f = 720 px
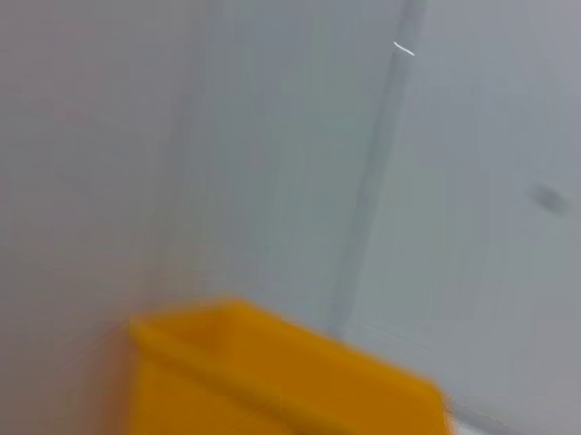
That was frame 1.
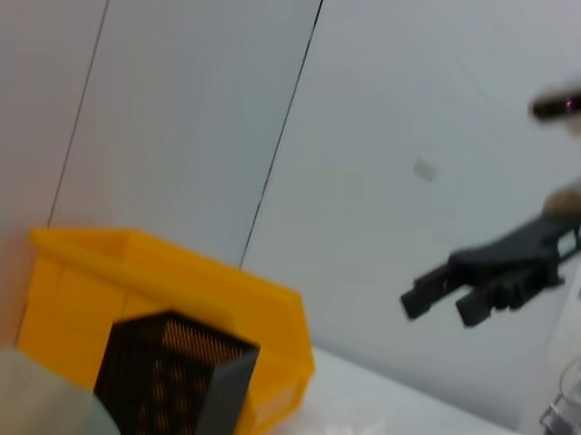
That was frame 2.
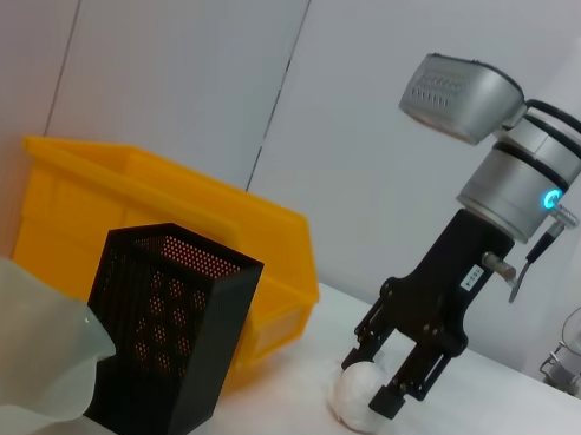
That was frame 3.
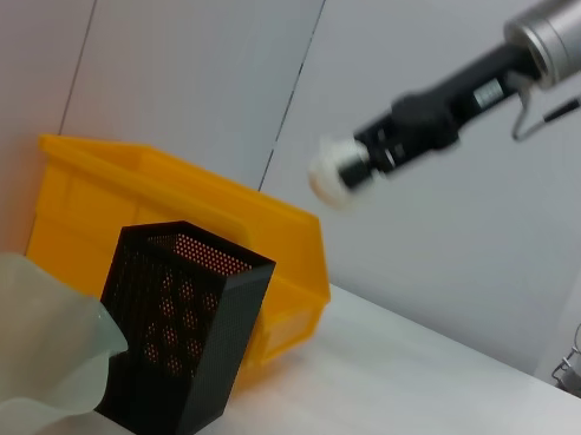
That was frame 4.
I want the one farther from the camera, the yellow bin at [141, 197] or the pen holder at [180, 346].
Of the pair the yellow bin at [141, 197] and the pen holder at [180, 346], the one farther out is the yellow bin.
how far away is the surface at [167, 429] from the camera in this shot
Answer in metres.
Relative to the camera, the surface at [167, 429] sits at a depth of 0.400 meters.
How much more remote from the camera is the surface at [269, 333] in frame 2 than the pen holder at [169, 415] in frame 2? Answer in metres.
Seen from the camera, the surface at [269, 333] in frame 2 lies further off than the pen holder at [169, 415] in frame 2 by about 0.210 meters.
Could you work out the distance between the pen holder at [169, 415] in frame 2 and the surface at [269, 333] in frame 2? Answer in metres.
Taking depth into account, the pen holder at [169, 415] in frame 2 and the surface at [269, 333] in frame 2 are 0.217 meters apart.
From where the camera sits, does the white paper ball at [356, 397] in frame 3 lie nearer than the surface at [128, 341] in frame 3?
Nope.
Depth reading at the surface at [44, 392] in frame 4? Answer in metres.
The range from the camera to the surface at [44, 392] in frame 4 is 0.383 meters.
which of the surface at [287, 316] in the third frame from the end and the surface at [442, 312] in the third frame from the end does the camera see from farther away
In terms of distance to the camera, between the surface at [287, 316] in the third frame from the end and the surface at [442, 312] in the third frame from the end the larger belongs to the surface at [442, 312] in the third frame from the end.
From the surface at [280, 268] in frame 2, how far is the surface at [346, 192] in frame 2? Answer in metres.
The direct distance between the surface at [280, 268] in frame 2 and the surface at [346, 192] in frame 2 works out to 0.134 meters.
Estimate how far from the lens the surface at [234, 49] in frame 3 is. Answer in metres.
The camera depth at the surface at [234, 49] in frame 3 is 0.777 meters.
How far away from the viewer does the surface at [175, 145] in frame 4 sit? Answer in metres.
The z-distance from the camera to the surface at [175, 145] in frame 4 is 0.724 meters.
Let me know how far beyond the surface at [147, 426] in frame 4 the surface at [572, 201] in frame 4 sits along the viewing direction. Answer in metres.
Measured from the camera, the surface at [572, 201] in frame 4 sits behind the surface at [147, 426] in frame 4 by 0.415 meters.
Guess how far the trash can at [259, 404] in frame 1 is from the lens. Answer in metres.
The trash can at [259, 404] in frame 1 has a depth from the camera of 0.444 meters.
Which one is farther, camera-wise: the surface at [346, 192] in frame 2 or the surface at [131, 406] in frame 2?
Of the surface at [346, 192] in frame 2 and the surface at [131, 406] in frame 2, the more remote from the camera is the surface at [346, 192] in frame 2.
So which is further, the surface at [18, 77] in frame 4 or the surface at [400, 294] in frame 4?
Ranking the surface at [18, 77] in frame 4 and the surface at [400, 294] in frame 4 by depth, the farther comes out as the surface at [400, 294] in frame 4.
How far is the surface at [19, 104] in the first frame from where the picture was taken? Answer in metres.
Along the camera's viewing axis, the surface at [19, 104] in the first frame is 0.374 meters out.
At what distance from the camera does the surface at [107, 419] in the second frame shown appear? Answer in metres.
From where the picture was taken, the surface at [107, 419] in the second frame shown is about 0.416 meters away.
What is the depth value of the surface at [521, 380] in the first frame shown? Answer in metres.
The z-distance from the camera to the surface at [521, 380] in the first frame shown is 0.806 meters.
